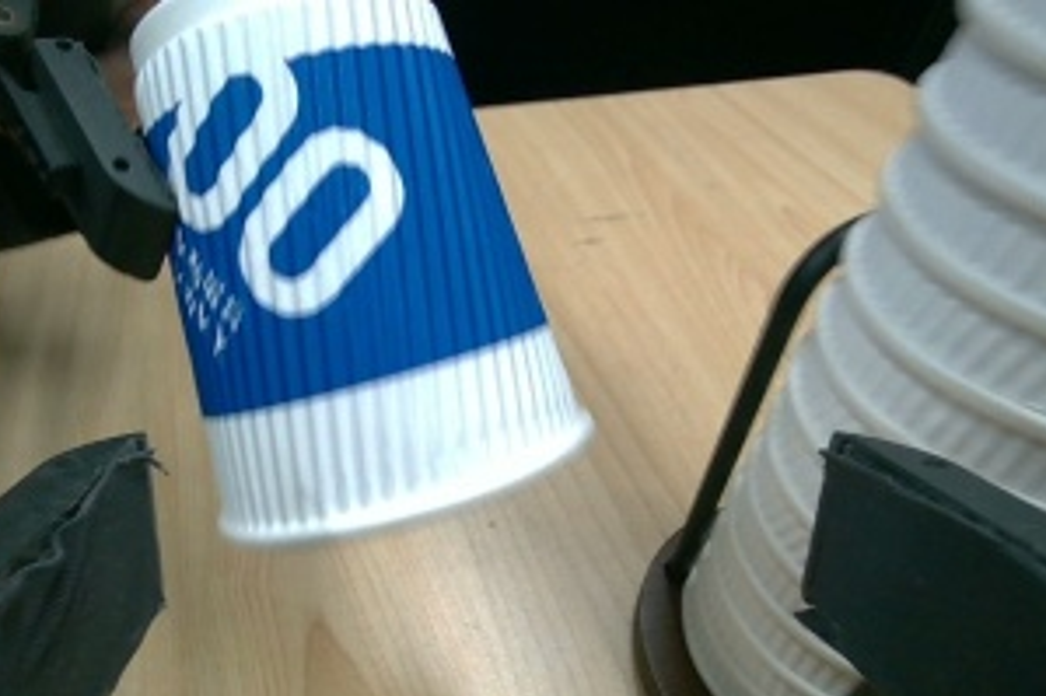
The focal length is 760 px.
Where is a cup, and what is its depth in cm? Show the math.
Location: (386, 400)
Endpoints: (177, 283), (510, 218)
Size in pixels = √((510 - 177)² + (283 - 218)²) = 339 px
True size ≈ 6.0 cm
Depth = focal length · true size / size in pixels = 760 · 6.0 / 339 = 13.5 cm
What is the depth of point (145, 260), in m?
0.140
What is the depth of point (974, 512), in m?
0.069
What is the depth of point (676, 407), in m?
0.303
